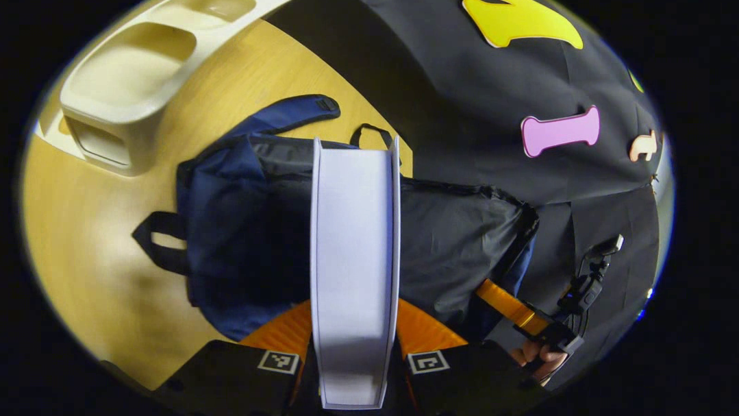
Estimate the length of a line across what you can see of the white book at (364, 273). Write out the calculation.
Real span ≈ 4.1 cm
Edge pixels: (310, 272), (399, 274)
Span in pixels = √((399 - 310)² + (274 - 272)²) = 89 px
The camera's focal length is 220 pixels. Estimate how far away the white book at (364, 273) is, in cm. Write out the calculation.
Distance = focal length × real span / span in pixels = 220 × 4.1 / 89 = 10.1 cm
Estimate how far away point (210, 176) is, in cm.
18.7
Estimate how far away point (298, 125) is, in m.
0.30
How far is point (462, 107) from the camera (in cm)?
38.1
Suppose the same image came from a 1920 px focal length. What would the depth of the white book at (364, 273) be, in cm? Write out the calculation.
Distance = focal length × real span / span in pixels = 1920 × 4.1 / 89 = 88.4 cm
